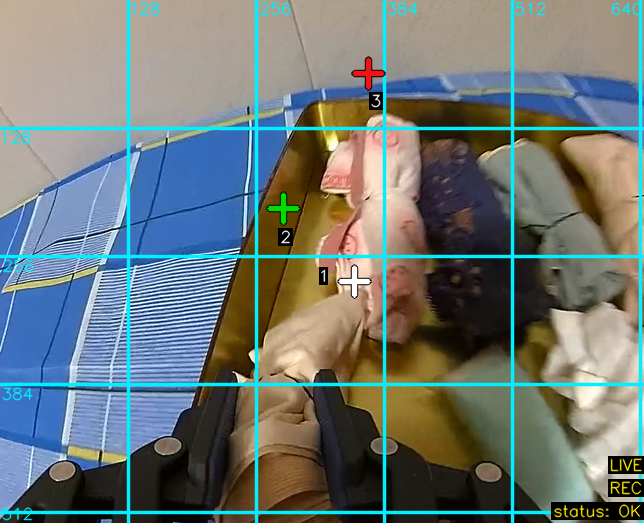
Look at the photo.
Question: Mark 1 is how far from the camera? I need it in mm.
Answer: 167 mm

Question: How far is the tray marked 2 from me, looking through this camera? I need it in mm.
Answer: 218 mm

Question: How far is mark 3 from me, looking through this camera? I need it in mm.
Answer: 360 mm

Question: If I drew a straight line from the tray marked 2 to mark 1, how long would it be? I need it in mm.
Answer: 77 mm

